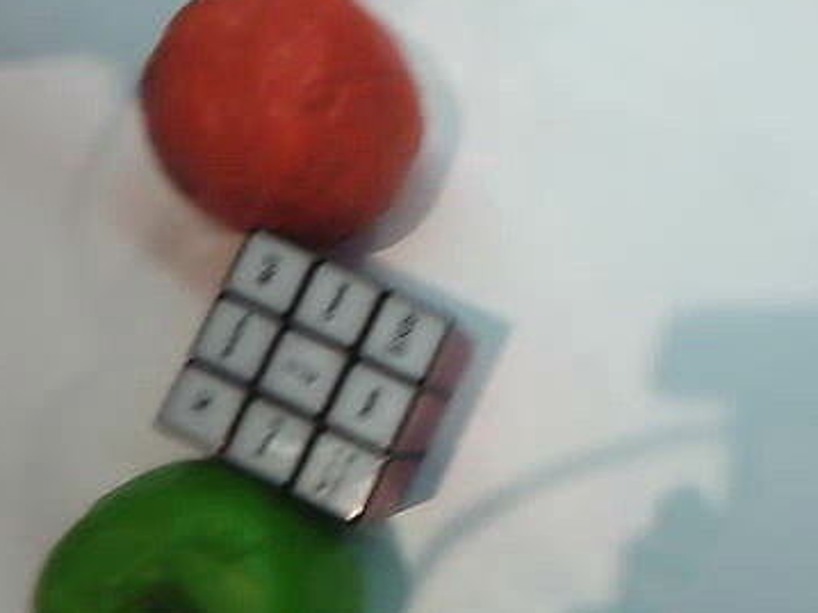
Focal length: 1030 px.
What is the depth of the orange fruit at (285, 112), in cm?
25.4
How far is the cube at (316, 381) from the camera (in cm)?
25.0
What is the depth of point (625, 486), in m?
0.300
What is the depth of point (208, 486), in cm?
25.7
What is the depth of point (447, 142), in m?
0.314
